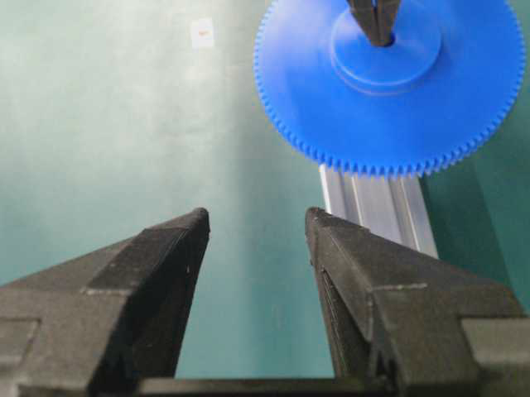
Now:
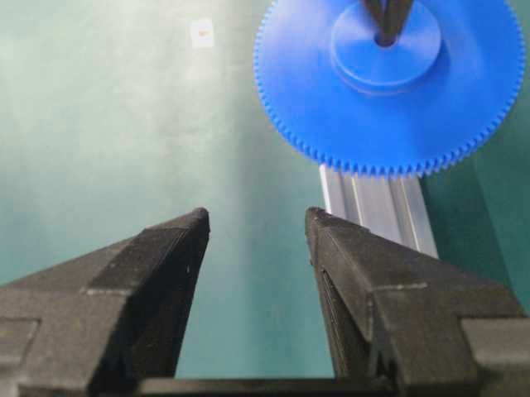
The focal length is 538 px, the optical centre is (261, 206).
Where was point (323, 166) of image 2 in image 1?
[323, 166]
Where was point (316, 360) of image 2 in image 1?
[316, 359]
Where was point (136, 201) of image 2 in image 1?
[136, 201]
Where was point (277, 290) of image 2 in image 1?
[277, 290]
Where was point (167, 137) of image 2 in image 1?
[167, 137]
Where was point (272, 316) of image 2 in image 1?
[272, 316]
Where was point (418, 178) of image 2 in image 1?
[418, 178]
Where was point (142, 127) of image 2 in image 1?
[141, 127]
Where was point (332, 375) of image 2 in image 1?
[332, 375]
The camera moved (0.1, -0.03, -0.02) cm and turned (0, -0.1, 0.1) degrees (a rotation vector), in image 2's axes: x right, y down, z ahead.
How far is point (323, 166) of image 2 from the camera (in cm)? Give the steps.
Match in image 1: (323, 166)
Lens distortion: small
With the camera's turn undone = (323, 166) rotated by (0, 0.1, -0.1) degrees = (324, 166)
Parallax in x = 324 - 323 = 1 px, too small to triangulate
Depth by eye ≈ 36.4 cm
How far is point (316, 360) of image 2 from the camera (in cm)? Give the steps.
Match in image 1: (316, 359)
Lens distortion: small
With the camera's turn undone = (316, 359) rotated by (0, 0.1, -0.1) degrees = (317, 359)
Parallax in x = 317 - 316 = 1 px, too small to triangulate
Depth by eye ≈ 31.9 cm
